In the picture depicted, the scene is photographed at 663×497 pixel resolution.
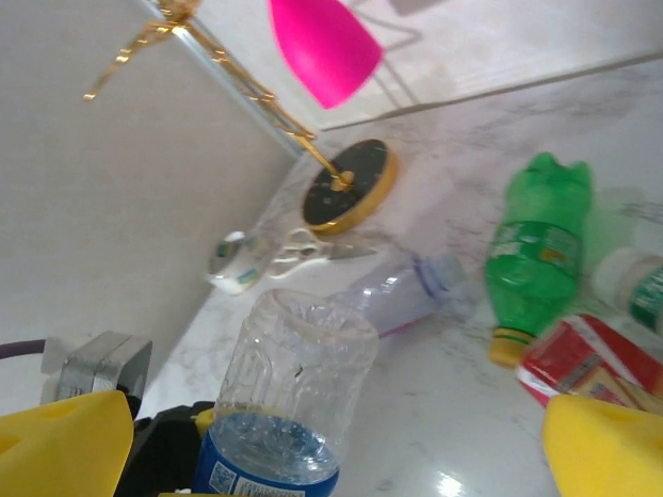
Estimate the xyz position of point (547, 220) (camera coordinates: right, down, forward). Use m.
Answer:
(0.147, -0.019, 0.283)

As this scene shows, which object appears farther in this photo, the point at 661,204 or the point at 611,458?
the point at 661,204

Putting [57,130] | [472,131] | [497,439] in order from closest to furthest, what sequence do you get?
[497,439] < [472,131] < [57,130]

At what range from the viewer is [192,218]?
2.431 feet

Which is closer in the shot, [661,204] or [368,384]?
[661,204]

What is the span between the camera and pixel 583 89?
40.7 cm

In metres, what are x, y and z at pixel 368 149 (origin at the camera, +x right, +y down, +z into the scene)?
(0.051, -0.136, 0.579)

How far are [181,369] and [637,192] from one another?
1.916 feet

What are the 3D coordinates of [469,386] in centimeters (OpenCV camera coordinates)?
(10.3, 10.3, 31.1)

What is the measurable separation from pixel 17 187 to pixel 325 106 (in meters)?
0.459

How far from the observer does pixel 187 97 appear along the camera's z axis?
0.720m

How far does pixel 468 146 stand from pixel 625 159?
0.167m

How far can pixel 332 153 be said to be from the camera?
0.698m

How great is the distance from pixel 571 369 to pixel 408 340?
0.167m

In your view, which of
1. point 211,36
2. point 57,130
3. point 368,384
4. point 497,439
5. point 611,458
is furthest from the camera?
point 211,36

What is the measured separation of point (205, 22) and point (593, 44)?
1.859ft

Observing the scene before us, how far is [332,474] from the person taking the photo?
20.5cm

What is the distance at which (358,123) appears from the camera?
27.76 inches

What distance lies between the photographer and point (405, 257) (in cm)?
43.8

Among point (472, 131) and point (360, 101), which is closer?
point (472, 131)

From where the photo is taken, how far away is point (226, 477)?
0.617 feet

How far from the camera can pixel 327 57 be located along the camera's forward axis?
14.77 inches

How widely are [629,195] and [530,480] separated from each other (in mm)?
219
